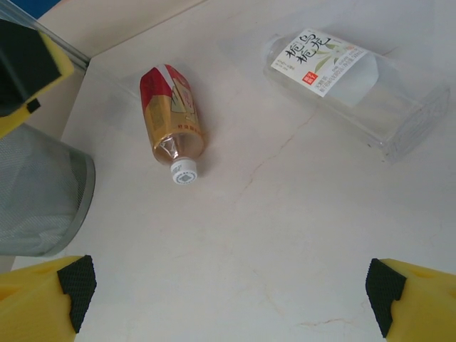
Tell me the sideways distance I'd have to cover to line up with the white label. A rough figure will do. Write numbers in words. right eighty-three millimetres
left shift needed to align gripper with the bottle at (167, 99)? Answer yes or no. yes
How much reach is still needed along the approach axis to get level with the bottle at (167, 99)? A rough figure will do. Write numbers in words. two hundred ninety-seven millimetres
Camera-to-white label range? A rough figure will do. Write numbers in words. two hundred sixty-five millimetres
